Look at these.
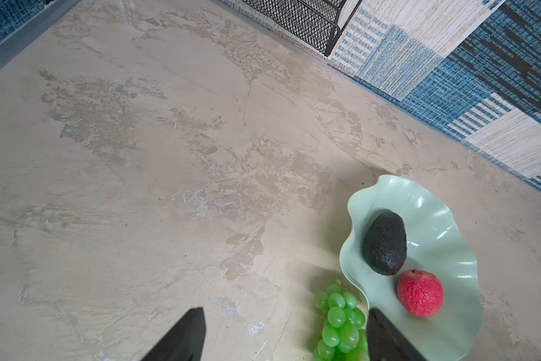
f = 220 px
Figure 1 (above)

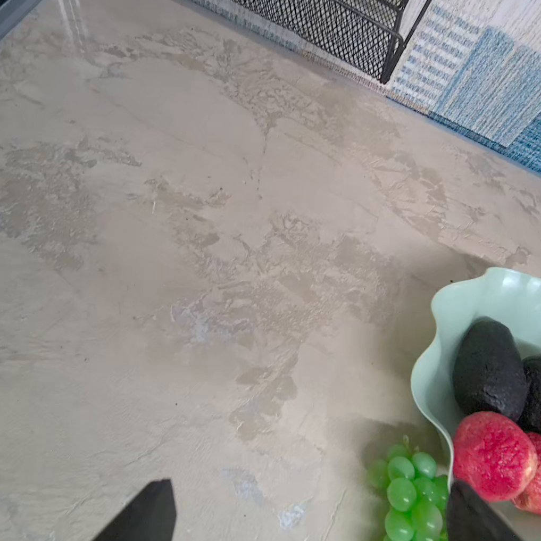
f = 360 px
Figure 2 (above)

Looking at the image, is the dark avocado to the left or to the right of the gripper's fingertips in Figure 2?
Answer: Right.
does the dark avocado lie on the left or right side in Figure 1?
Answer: Right.
